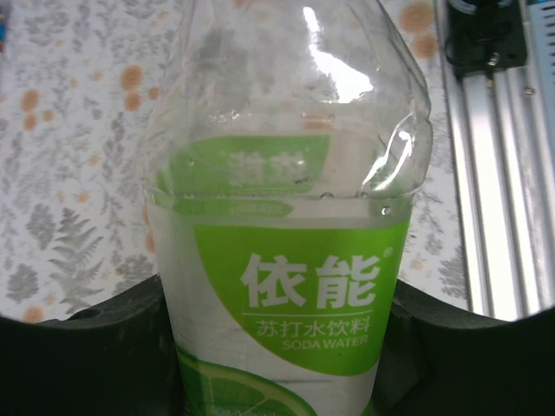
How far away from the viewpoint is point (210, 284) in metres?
0.067

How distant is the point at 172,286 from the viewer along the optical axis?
0.075 m

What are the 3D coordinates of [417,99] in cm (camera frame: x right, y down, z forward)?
(16.3, -12.5, 38.5)

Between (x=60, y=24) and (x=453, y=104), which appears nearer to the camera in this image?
(x=453, y=104)

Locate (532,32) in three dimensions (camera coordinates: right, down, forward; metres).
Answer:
(0.280, -0.191, 0.366)

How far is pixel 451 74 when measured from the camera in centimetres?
38.3

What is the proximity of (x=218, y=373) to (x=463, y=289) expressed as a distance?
342 millimetres

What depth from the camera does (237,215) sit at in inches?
2.42

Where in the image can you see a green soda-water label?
(287, 261)

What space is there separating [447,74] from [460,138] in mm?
78

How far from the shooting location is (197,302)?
0.071m

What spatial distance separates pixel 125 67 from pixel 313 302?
1.852ft

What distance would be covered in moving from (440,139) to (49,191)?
0.555 metres

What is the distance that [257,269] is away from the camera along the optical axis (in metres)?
0.064

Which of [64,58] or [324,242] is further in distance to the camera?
[64,58]

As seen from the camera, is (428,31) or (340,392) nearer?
(340,392)

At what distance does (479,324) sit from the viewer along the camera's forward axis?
0.221 ft

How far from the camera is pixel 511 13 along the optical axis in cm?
36.5
